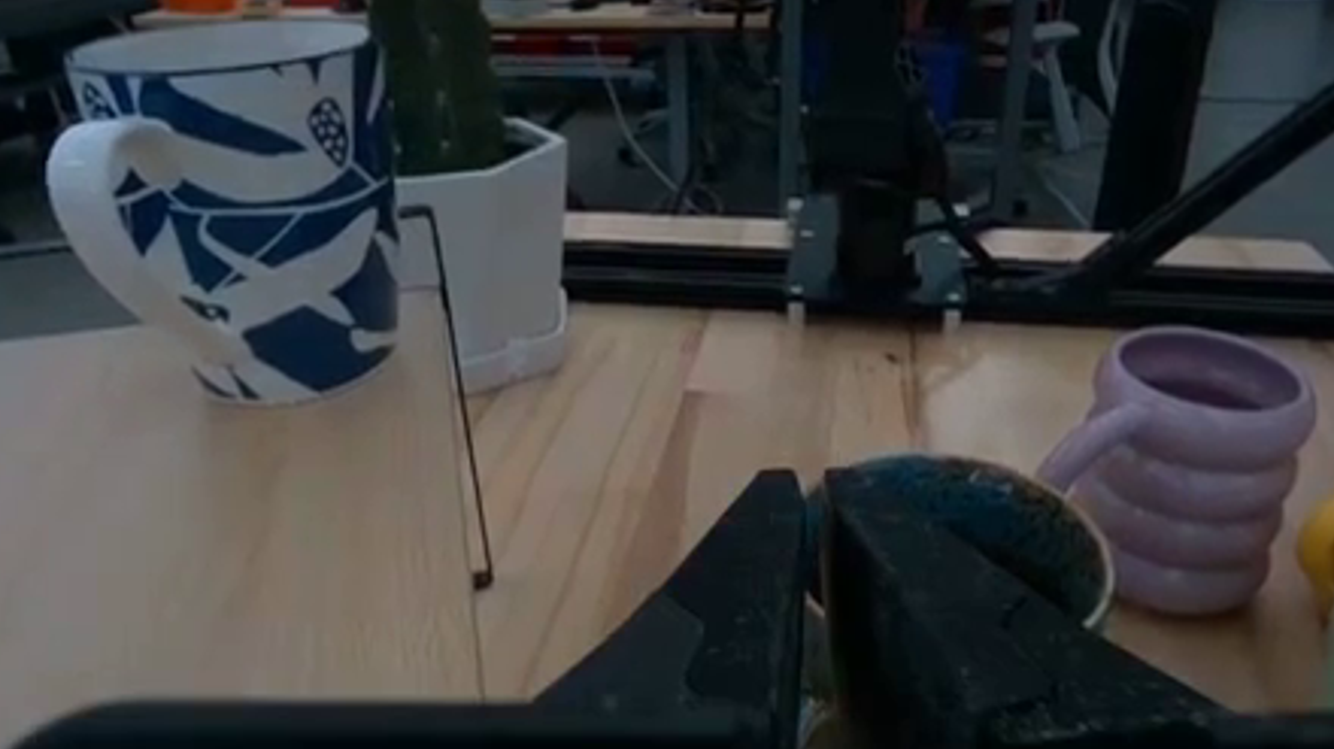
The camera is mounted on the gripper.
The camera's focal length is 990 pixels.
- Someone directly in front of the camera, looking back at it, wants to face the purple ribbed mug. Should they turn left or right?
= left
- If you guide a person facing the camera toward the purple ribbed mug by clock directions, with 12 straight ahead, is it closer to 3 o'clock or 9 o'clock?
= 9 o'clock
